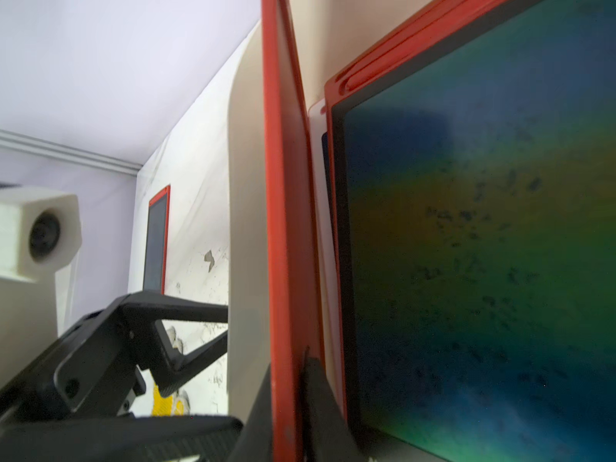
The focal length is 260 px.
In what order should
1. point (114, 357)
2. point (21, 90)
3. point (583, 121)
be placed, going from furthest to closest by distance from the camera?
1. point (21, 90)
2. point (114, 357)
3. point (583, 121)

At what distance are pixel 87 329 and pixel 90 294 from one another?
28.94 inches

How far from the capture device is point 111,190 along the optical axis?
29.15 inches

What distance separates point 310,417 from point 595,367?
10.5cm

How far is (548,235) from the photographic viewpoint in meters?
0.109

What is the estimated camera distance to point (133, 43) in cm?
37.4

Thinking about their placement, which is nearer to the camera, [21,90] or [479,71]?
[479,71]

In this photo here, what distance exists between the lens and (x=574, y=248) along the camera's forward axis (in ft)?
0.342

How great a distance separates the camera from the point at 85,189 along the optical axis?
2.286 feet

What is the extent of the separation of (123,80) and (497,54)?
1.847 ft

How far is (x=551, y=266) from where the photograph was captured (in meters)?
0.109

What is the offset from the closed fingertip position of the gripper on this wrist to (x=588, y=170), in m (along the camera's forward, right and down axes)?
(0.006, 0.108, -0.069)

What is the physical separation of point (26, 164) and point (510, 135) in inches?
37.91

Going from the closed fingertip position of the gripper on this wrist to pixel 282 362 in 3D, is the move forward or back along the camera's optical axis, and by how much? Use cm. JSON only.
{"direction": "back", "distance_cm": 2.9}

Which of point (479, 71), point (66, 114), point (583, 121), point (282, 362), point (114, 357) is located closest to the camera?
point (282, 362)

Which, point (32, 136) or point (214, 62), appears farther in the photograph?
point (32, 136)

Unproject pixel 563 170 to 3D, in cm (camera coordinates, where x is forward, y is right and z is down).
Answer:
(10.6, 9.8, -2.2)

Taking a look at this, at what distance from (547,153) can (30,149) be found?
963mm

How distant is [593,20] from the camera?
10.2 cm

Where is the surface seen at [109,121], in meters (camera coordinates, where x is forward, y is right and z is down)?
(0.558, -0.456, -0.233)

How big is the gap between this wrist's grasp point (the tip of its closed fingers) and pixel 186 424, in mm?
53

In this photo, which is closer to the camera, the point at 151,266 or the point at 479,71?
the point at 479,71

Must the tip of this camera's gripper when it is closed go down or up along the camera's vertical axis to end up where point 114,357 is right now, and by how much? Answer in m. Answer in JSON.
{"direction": "down", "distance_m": 0.022}

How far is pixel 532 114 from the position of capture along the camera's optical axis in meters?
0.112

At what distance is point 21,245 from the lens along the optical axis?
93 mm

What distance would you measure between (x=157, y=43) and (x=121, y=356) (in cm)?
42.1

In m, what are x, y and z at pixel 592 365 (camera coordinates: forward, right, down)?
(0.100, 0.101, 0.044)
